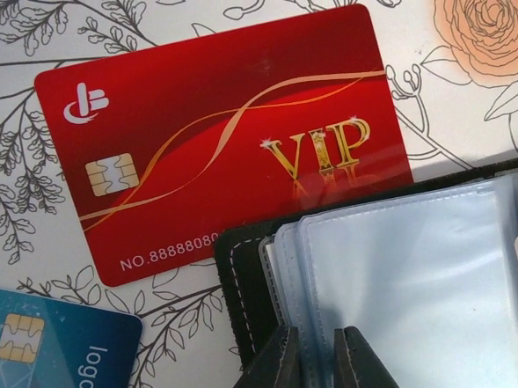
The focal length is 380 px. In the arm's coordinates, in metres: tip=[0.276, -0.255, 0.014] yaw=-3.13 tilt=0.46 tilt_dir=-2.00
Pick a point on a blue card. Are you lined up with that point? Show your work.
Blue card: pixel (35, 352)
Where the gripper would land: (317, 347)
Error right in the picture: about -0.067 m
Error up in the picture: about 0.002 m
Picture right, in the arm's axes = (cos(yaw), sin(yaw)) = (cos(-3.13), sin(-3.13)) = (-1.000, -0.012)
Picture up, in the arm's axes = (-sin(yaw), cos(yaw)) = (0.012, -1.000)
Move = error right * picture right + error up * picture up = -0.067 * (-1.000, -0.012) + 0.002 * (0.012, -1.000) = (0.067, -0.001) m
Target = tip + move = (0.276, -0.255) + (0.067, -0.001) = (0.343, -0.256) m
Length of the move = sqrt(0.067^2 + (-0.001)^2) = 0.067 m
Lined up (within 0.02 m)? 0.067 >= 0.02, so no
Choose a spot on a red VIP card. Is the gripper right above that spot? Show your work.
Red VIP card: pixel (227, 129)
Where the gripper would land: (317, 347)
Error right in the picture: about -0.020 m
Error up in the picture: about 0.055 m
Picture right, in the arm's axes = (cos(yaw), sin(yaw)) = (cos(-3.13), sin(-3.13)) = (-1.000, -0.012)
Picture up, in the arm's axes = (-sin(yaw), cos(yaw)) = (0.012, -1.000)
Move = error right * picture right + error up * picture up = -0.020 * (-1.000, -0.012) + 0.055 * (0.012, -1.000) = (0.021, -0.055) m
Target = tip + move = (0.276, -0.255) + (0.021, -0.055) = (0.297, -0.310) m
Length of the move = sqrt(0.021^2 + (-0.055)^2) = 0.059 m
Lined up (within 0.02 m)? 0.059 >= 0.02, so no
